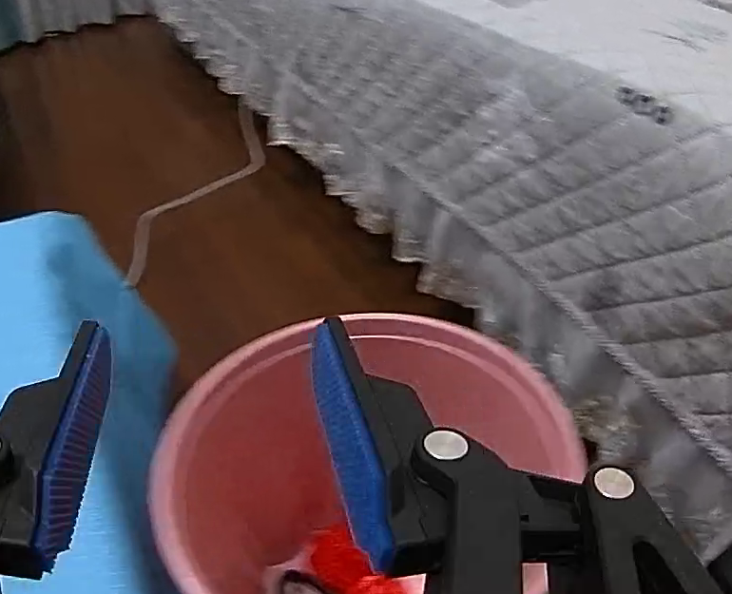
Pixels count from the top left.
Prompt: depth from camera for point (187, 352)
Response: 29.9 inches

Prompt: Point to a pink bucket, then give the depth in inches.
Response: (495, 381), 15.6 inches

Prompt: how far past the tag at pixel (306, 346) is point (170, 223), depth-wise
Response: This photo doesn't show any tag.

